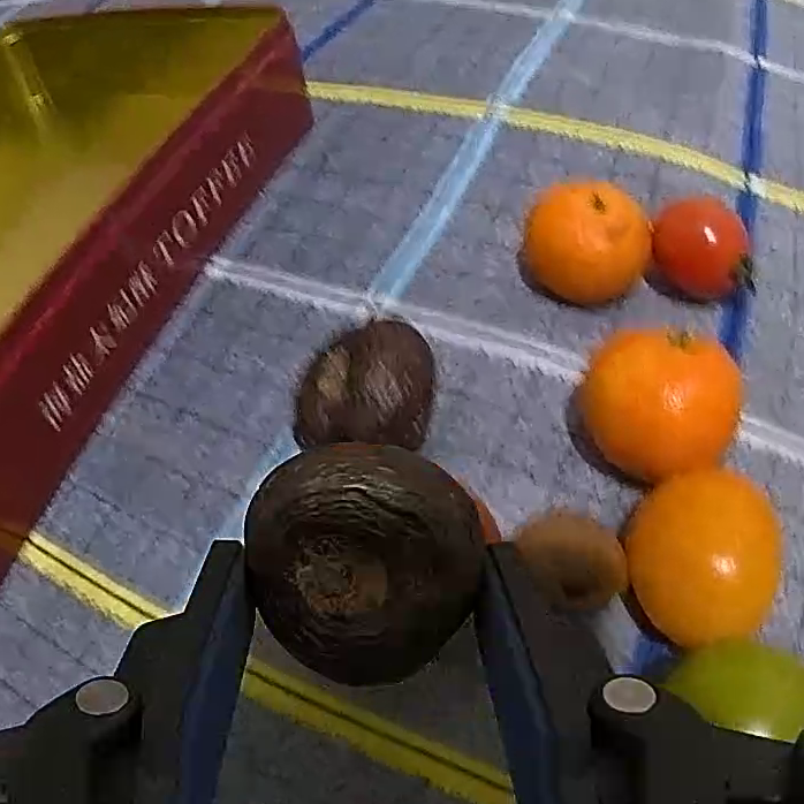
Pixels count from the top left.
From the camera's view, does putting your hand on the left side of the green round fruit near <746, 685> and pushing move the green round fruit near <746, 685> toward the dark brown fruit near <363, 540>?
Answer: no
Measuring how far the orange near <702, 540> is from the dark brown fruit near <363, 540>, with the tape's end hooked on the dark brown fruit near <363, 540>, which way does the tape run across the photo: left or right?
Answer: right
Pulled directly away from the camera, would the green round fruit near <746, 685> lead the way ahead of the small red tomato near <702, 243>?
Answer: no
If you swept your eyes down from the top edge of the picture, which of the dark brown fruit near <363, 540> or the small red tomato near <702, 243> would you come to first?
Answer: the small red tomato
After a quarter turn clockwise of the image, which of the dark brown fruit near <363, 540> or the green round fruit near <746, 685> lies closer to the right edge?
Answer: the dark brown fruit
